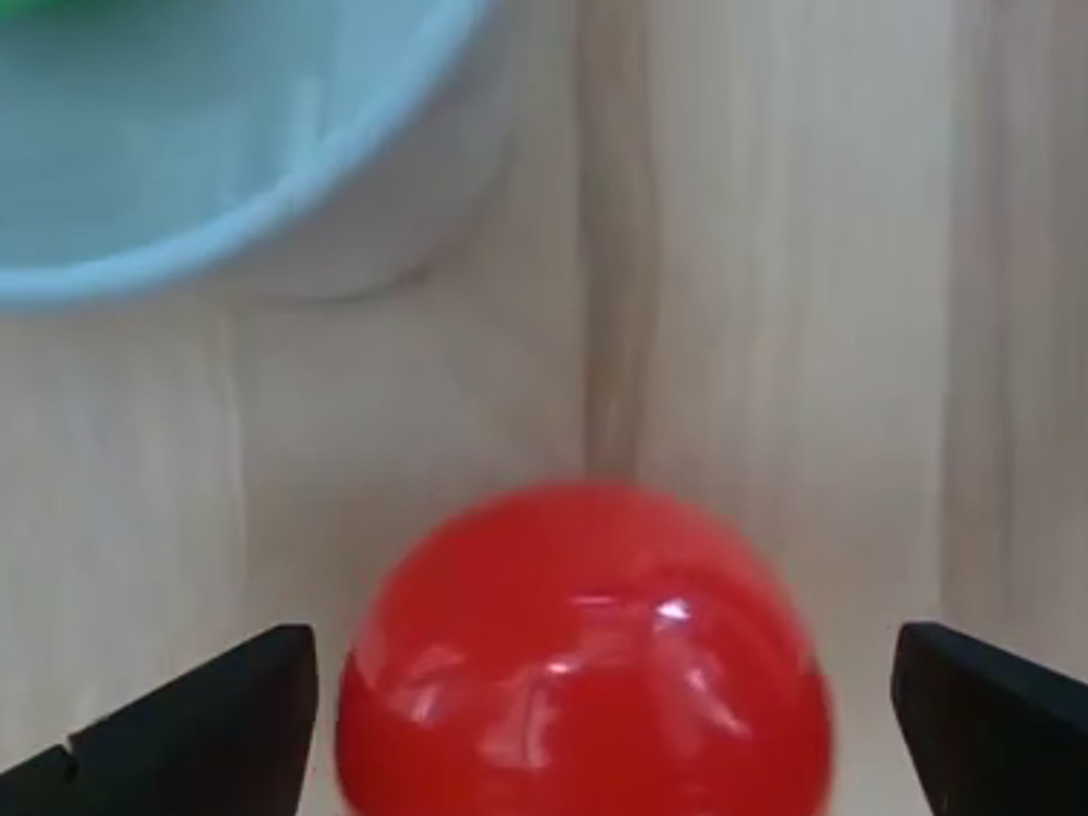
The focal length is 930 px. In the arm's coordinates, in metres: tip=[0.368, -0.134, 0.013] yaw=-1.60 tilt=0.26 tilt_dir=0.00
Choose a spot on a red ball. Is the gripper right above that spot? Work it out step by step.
Red ball: pixel (587, 728)
Going straight down, the gripper lands at: (615, 673)
Error right in the image ≈ -0.005 m
Error up in the image ≈ 0.000 m
Image right, in the arm's axes = (cos(yaw), sin(yaw)) = (cos(-1.60), sin(-1.60)) = (-0.029, -1.000)
Image up, in the arm's axes = (-sin(yaw), cos(yaw)) = (1.000, -0.029)
Move = error right × image right + error up × image up = -0.005 × (-0.029, -1.000) + 0.000 × (1.000, -0.029) = (0.000, 0.005) m
New position = tip + move = (0.368, -0.134) + (0.000, 0.005) = (0.368, -0.129) m
Length of the move = √(0.000² + 0.005²) = 0.005 m
Lined up (within 0.02 m)? 0.005 < 0.02, so yes
